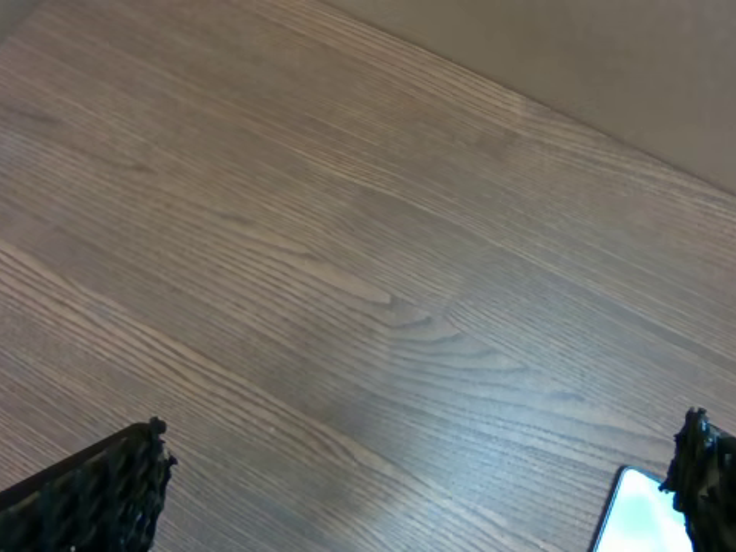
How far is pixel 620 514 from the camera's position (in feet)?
1.246

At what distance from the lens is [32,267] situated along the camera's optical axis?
45.6 centimetres

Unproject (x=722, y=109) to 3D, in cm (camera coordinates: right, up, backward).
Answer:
(30.4, 14.3, -40.2)

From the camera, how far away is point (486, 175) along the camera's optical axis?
480 mm

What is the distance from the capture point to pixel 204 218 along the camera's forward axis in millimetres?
468

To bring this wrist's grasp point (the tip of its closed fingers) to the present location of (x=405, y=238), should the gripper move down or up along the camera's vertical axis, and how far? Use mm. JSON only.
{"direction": "up", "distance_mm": 69}

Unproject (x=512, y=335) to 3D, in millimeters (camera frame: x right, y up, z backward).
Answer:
(128, -52, -432)

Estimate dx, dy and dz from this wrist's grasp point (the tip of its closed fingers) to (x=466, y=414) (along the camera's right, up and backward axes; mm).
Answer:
(77, -82, -317)

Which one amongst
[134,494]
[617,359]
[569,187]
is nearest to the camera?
[134,494]

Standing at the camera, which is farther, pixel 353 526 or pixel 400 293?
pixel 400 293

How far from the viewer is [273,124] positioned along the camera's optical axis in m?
0.498

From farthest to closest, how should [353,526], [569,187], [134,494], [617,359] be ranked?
[569,187] > [617,359] > [353,526] > [134,494]

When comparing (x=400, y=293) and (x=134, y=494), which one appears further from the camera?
(x=400, y=293)

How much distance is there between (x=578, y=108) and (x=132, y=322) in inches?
18.24

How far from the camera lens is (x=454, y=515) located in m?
0.389

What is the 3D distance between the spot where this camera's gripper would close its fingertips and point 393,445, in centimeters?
32.8

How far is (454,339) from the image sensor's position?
0.431 metres

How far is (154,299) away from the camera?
44.5cm

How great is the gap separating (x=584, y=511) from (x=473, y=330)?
0.171 metres

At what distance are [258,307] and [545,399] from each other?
0.850ft

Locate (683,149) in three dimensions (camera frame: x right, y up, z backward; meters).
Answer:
(0.305, 0.123, -0.458)

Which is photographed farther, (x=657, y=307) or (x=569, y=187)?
(x=569, y=187)

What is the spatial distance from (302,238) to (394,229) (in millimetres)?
85

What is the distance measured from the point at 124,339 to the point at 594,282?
0.416 meters

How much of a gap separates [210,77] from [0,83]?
0.202m

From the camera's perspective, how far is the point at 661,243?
456 mm

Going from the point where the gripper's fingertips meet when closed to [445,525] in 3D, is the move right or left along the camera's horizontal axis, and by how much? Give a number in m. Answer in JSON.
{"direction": "right", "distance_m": 0.055}
